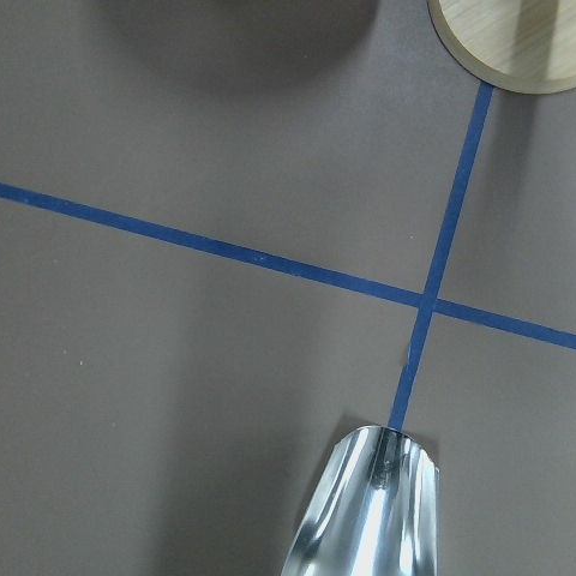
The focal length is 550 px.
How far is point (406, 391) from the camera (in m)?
0.38
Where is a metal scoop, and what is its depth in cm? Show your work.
Position in the image: (367, 525)
Edge pixels: (311, 501), (437, 501)
Span in the image = 437 - 311 = 126 px
Physical span ~ 8.3 cm
Distance from the camera = focal length * physical span / span in the image = 550 * 8.3 / 126 = 36.2 cm
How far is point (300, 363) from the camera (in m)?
0.38
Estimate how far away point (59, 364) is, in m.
0.38
